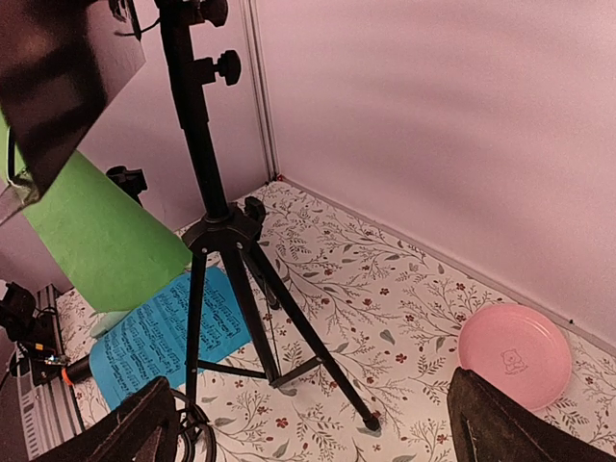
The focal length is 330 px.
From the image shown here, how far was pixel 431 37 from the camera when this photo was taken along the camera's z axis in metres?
0.452

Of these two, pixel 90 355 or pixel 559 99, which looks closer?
pixel 559 99

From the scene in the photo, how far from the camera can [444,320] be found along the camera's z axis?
507 mm

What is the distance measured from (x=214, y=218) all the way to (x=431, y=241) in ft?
1.719

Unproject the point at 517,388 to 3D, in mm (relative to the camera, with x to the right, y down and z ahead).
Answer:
(304, 233, 374)

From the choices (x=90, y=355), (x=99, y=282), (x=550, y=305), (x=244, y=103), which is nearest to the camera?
(x=99, y=282)

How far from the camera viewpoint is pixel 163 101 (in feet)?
2.323

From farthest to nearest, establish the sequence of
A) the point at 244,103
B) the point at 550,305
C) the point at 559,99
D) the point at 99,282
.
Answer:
the point at 244,103 → the point at 550,305 → the point at 559,99 → the point at 99,282

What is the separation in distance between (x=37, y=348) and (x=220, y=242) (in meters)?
0.529

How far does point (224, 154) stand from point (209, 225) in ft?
2.238

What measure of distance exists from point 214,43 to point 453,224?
2.334 feet

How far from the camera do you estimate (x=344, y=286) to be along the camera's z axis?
597 millimetres

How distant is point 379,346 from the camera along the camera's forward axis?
483mm

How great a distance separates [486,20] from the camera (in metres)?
0.369

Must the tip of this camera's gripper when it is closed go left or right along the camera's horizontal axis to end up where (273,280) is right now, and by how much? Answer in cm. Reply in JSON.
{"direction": "left", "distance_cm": 3.3}

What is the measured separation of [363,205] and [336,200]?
97mm

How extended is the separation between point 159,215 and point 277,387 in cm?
59.6

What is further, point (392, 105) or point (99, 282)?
point (392, 105)

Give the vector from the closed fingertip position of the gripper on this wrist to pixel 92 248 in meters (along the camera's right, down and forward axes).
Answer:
(-0.207, -0.034, 0.172)

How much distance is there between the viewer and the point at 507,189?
1.570 feet

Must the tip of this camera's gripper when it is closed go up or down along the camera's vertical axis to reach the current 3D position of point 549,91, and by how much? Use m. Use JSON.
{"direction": "up", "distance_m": 0.247}

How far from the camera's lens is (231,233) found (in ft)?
0.858

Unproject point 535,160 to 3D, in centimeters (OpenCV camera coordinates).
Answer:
(35.0, -10.7, 41.8)

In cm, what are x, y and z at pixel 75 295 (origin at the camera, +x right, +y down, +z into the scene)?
(-55.1, 15.5, 62.7)

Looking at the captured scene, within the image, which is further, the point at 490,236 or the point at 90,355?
the point at 490,236

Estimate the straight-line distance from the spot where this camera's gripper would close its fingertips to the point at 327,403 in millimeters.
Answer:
375

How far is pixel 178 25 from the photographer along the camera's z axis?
0.587ft
